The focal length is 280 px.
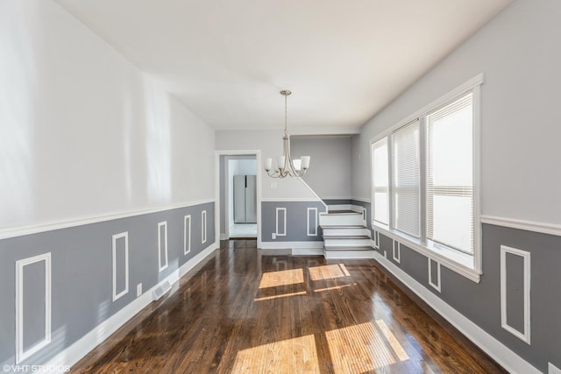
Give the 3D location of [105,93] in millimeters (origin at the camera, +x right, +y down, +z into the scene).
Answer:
(-1503, -806, 2420)

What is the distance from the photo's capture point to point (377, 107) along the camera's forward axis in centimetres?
443

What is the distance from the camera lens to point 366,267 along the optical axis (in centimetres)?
450

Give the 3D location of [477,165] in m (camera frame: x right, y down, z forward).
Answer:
(1.58, -0.17, 2.26)

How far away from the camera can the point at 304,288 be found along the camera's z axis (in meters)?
3.57

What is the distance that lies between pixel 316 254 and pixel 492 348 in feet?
11.2

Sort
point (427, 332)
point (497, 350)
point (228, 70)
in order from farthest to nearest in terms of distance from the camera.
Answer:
point (228, 70), point (427, 332), point (497, 350)

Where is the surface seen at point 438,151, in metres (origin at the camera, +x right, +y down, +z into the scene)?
(1.64, -0.37, 2.91)

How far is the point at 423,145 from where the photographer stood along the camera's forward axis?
316 cm

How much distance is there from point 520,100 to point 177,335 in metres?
3.13

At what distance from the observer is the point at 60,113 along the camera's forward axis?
1.94 metres

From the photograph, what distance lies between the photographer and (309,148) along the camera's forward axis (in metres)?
6.87

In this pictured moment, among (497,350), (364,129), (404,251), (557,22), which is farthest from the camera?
(364,129)

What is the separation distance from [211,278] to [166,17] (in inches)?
125

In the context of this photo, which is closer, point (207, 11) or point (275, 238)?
point (207, 11)

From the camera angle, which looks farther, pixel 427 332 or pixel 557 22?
pixel 427 332

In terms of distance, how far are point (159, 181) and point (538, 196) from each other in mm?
3502

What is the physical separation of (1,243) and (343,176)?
611 centimetres

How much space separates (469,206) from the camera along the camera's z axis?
2459 millimetres

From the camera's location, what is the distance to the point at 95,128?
7.48ft

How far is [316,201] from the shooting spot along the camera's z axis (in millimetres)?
5848

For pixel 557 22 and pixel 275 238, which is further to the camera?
pixel 275 238

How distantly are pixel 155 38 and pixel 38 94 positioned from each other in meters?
0.99
